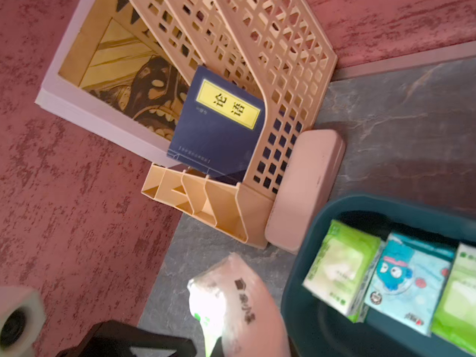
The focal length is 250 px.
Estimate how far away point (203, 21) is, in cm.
33.8
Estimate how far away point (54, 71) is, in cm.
33.0
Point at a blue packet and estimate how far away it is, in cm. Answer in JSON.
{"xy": [410, 275], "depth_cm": 22.3}
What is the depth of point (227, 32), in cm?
36.1
